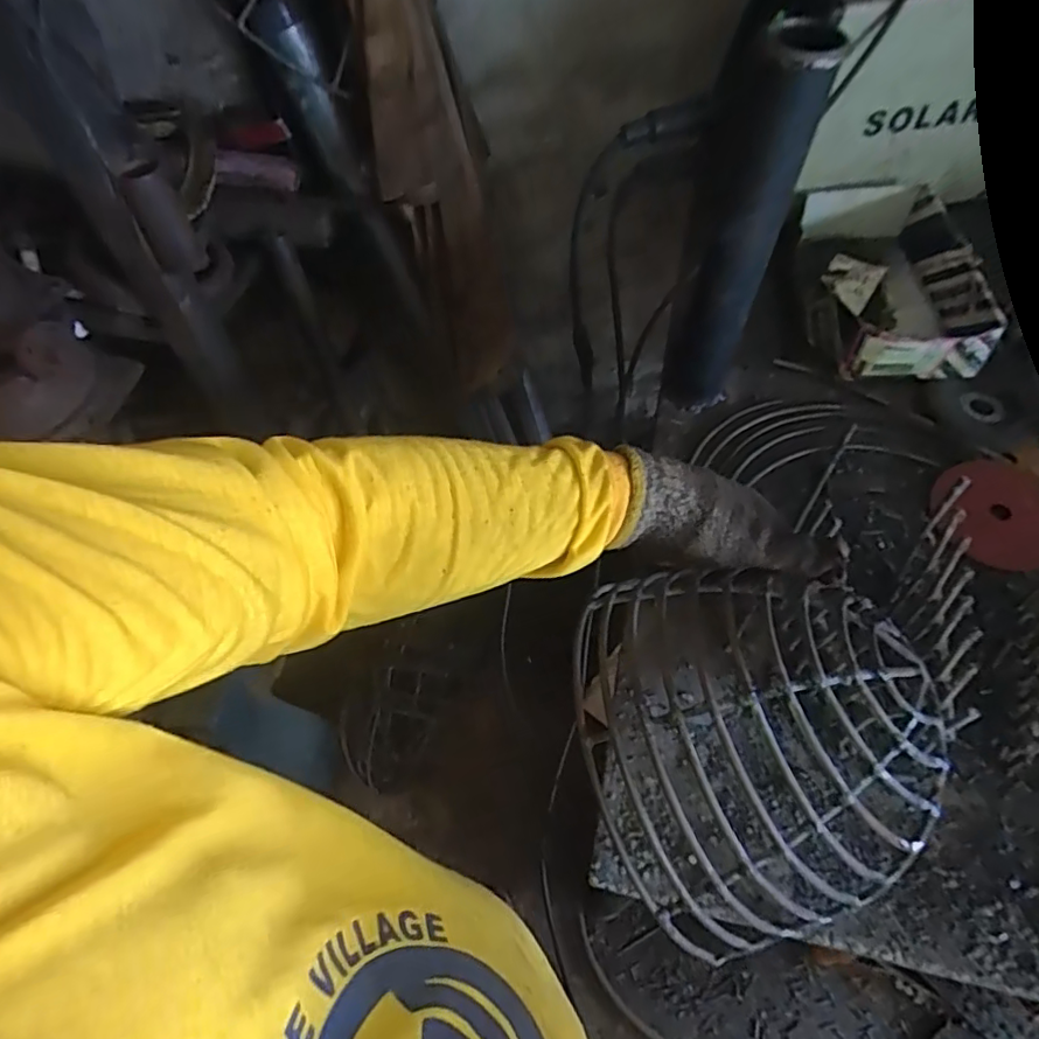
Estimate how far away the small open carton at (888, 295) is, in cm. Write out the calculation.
Opposite edges: (801, 308), (1002, 308)
Actual size ≈ 20.1 cm
Size in the image = 1002 − 801 = 201 px
Focal length ≈ 660 px
Depth = focal length × actual size / size in the image = 660 × 20.1 / 201 = 66.0 cm
